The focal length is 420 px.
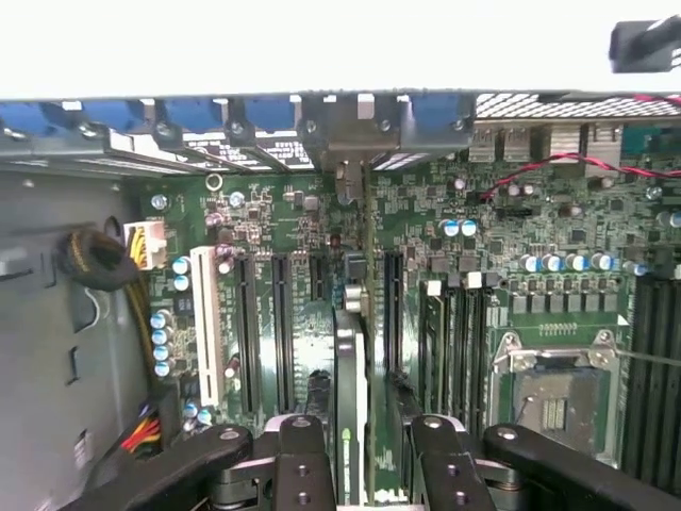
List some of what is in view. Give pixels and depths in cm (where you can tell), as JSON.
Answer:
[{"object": "gpu", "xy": [348, 383]}, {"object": "motherboard", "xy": [297, 244], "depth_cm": 22.9}]

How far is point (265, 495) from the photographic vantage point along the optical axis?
9.2 cm

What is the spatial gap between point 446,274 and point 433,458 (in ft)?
0.505

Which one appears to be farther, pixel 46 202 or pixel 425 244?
pixel 425 244

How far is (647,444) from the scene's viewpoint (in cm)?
24.8

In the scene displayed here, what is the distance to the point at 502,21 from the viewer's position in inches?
2.91

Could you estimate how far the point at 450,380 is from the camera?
24.0 cm

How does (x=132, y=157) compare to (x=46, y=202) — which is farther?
(x=46, y=202)

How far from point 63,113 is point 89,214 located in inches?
3.60

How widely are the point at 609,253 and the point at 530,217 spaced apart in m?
0.053

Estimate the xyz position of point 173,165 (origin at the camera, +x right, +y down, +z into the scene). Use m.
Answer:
(-0.069, -0.040, 0.174)

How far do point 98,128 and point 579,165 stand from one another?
0.202 metres

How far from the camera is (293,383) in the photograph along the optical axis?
239 millimetres

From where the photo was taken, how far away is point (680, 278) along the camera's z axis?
223mm

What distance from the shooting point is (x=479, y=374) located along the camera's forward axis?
0.787ft

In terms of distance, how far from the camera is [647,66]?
7.6 centimetres

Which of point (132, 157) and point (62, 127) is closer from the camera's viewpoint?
point (62, 127)

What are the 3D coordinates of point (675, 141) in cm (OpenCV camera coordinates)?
(17.7, -6.3, 21.9)
